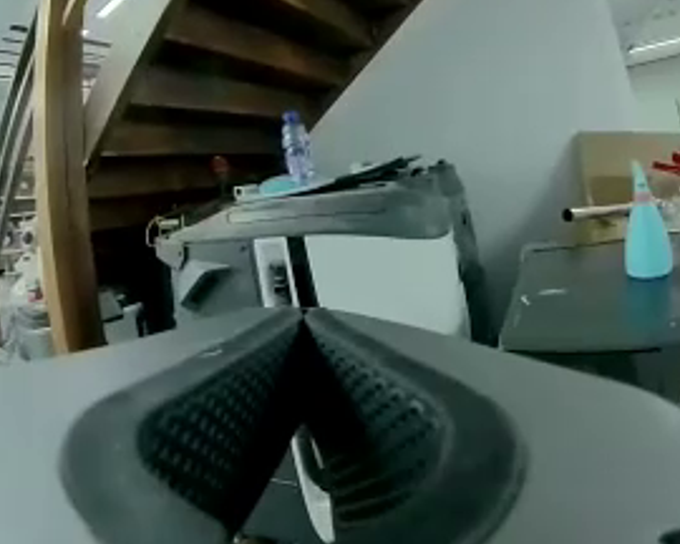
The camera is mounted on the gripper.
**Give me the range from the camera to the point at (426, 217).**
About 32.0 in.

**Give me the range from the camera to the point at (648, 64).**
About 179.0 in.

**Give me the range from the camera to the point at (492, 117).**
About 68.4 in.

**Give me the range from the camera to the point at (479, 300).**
About 70.6 in.

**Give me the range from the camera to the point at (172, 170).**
About 68.7 in.

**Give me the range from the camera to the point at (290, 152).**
About 38.2 in.

